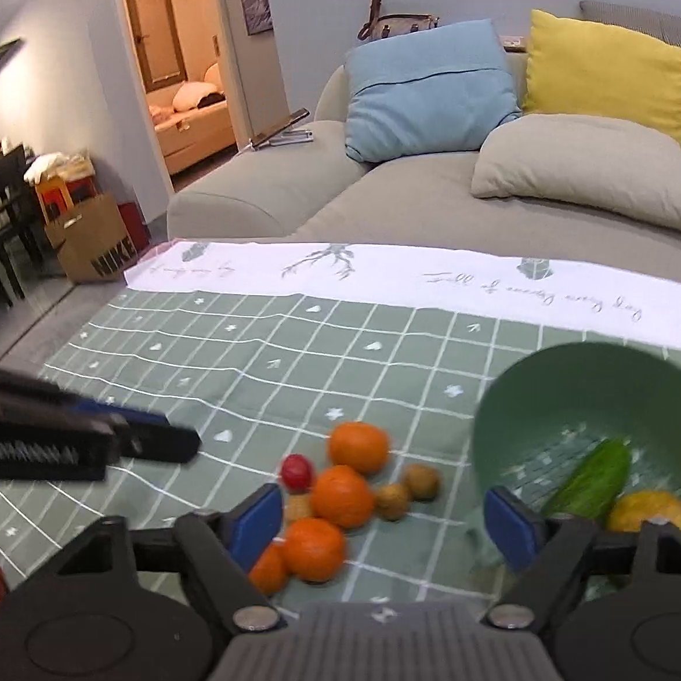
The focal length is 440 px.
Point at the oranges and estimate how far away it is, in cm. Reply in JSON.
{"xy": [343, 497], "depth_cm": 28.0}
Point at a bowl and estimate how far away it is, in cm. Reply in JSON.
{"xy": [612, 381], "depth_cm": 30.1}
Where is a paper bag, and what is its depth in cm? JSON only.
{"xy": [96, 239], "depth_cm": 152.1}
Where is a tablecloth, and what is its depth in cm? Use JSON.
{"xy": [276, 358], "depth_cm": 44.8}
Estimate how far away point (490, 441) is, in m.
0.279
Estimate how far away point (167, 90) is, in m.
3.547
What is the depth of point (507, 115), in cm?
83.7
